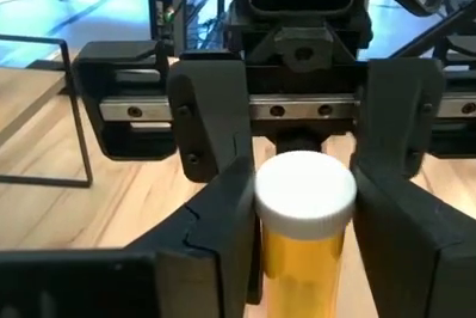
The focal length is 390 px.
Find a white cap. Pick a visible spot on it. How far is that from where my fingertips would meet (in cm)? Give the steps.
Where the fingertips would meet: at (299, 174), depth ≈ 11.0 cm
White cap: at (303, 179), depth ≈ 9.6 cm
Forward = object depth − fingertip depth = 9.6 − 11.0 = -1.4 cm
Right of the fingertips ≈ 0.0 cm
Down from the fingertips ≈ -0.1 cm
Total distance = √(forward² + right² + down²) = √((-1.4)² + 0.0² + (-0.1)²) = 1.4 cm
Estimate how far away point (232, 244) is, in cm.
7.1
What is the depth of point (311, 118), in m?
0.168
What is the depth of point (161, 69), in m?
0.164
